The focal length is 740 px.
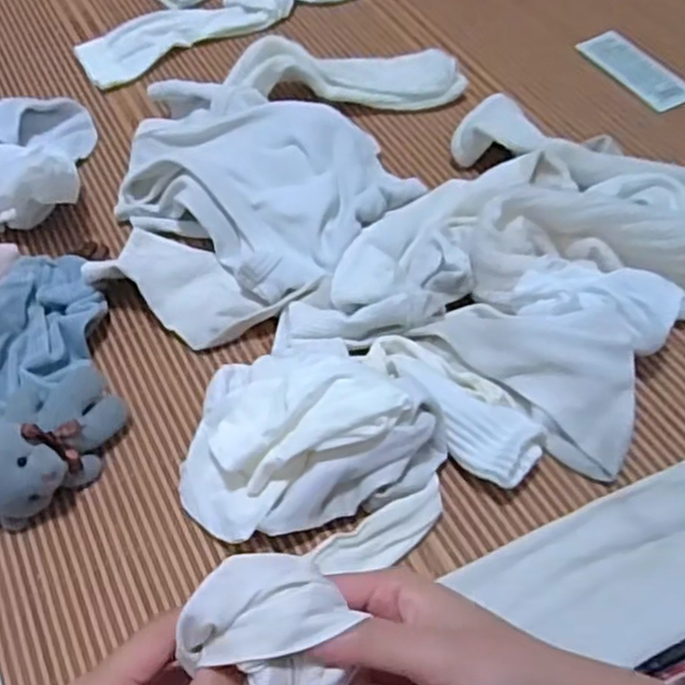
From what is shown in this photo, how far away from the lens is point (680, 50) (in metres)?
0.732

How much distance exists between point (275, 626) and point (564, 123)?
534 millimetres

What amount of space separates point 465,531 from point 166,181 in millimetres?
335

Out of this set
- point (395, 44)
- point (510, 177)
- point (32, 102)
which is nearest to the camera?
point (510, 177)

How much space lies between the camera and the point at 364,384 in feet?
1.339

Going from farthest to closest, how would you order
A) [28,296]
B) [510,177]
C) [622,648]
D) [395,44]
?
[395,44], [510,177], [28,296], [622,648]

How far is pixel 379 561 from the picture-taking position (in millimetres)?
408

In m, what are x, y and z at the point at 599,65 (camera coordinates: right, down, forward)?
(0.213, -0.233, 0.716)

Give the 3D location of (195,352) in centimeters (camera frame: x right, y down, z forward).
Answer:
(-10.4, 0.8, 50.6)

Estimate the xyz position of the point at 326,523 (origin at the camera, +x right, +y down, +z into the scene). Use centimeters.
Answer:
(-1.1, 10.6, 42.2)

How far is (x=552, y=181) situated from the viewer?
1.921 ft

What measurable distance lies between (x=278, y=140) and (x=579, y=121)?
262 millimetres

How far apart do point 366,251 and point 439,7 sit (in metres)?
0.366

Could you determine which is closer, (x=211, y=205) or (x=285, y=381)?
(x=285, y=381)

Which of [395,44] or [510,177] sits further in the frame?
[395,44]

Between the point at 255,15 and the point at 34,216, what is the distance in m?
0.323

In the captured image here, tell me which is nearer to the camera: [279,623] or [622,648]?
[279,623]

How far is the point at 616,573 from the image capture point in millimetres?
414

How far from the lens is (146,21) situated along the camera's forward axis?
0.720 m

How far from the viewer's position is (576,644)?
382mm

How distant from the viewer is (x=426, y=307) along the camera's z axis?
494mm

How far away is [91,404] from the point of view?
44.7 cm

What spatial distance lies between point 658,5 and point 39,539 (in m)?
0.715
